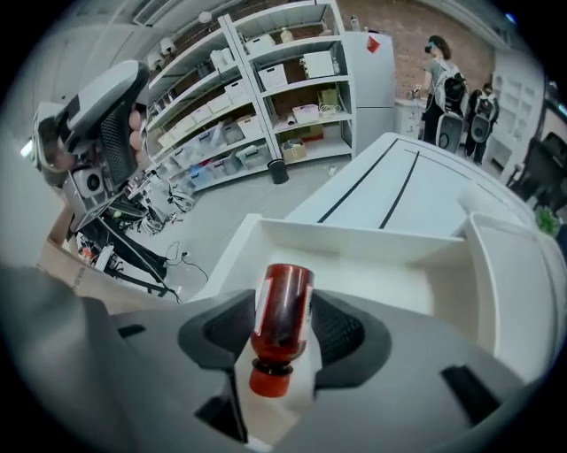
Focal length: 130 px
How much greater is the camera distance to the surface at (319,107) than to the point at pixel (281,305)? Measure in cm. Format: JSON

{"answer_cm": 111}

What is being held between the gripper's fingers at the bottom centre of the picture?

It is a reddish-brown bottle with a red cap and a pale label.

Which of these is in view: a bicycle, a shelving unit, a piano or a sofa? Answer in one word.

Shelving

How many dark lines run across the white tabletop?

Two lines

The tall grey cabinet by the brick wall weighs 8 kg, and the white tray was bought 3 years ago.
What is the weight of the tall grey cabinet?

8 kg

